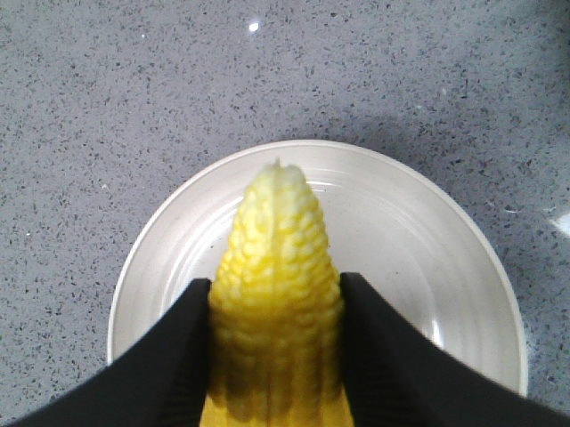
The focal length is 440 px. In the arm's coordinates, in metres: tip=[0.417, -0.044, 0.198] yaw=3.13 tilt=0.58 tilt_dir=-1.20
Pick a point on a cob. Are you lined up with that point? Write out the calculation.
Cob: pixel (276, 302)
Going straight down, the gripper lands at: (274, 309)
Offset right in the image ≈ 0.006 m
Offset up in the image ≈ 0.004 m
Image right, in the arm's axes = (cos(yaw), sin(yaw)) = (cos(3.13), sin(3.13)) = (-1.000, 0.012)
Image up, in the arm's axes = (-sin(yaw), cos(yaw)) = (-0.012, -1.000)
Move = offset right × image right + offset up × image up = 0.006 × (-1.000, 0.012) + 0.004 × (-0.012, -1.000) = (-0.006, -0.004) m
Goal = tip + move = (0.417, -0.044) + (-0.006, -0.004) = (0.411, -0.048) m
Distance to move = √((-0.006)² + (-0.004)²) = 0.007 m
Lined up (within 0.02 m)? 0.007 < 0.02, so yes
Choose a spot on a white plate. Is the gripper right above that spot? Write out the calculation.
White plate: pixel (398, 231)
Going straight down, the gripper lands at: (274, 309)
Offset right in the image ≈ 0.041 m
Offset up in the image ≈ 0.029 m
Image right, in the arm's axes = (cos(yaw), sin(yaw)) = (cos(3.13), sin(3.13)) = (-1.000, 0.012)
Image up, in the arm's axes = (-sin(yaw), cos(yaw)) = (-0.012, -1.000)
Move = offset right × image right + offset up × image up = 0.041 × (-1.000, 0.012) + 0.029 × (-0.012, -1.000) = (-0.041, -0.029) m
Goal = tip + move = (0.417, -0.044) + (-0.041, -0.029) = (0.376, -0.073) m
Distance to move = √((-0.041)² + (-0.029)²) = 0.050 m
Lined up (within 0.02 m)? 0.050 ≥ 0.02, so no
